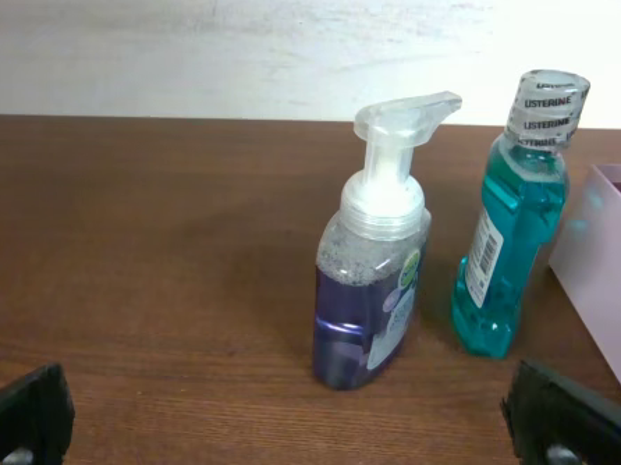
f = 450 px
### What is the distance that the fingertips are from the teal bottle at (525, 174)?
19.3cm

